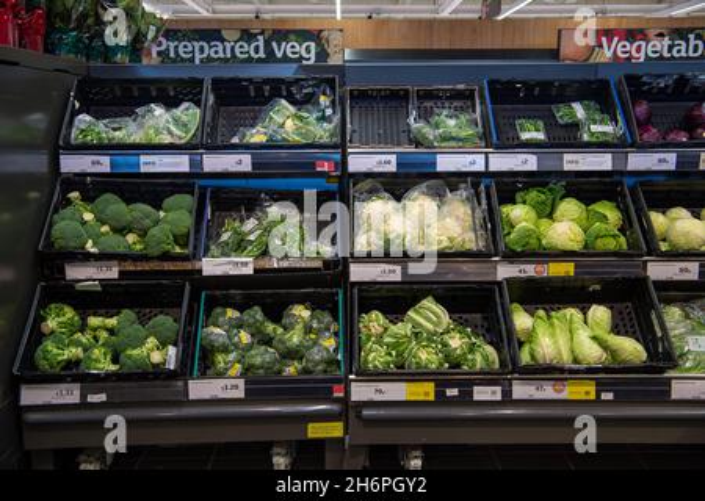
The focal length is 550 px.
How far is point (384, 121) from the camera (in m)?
2.463
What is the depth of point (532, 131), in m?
2.314
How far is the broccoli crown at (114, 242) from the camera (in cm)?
207.2
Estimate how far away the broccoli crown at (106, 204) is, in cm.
220.5
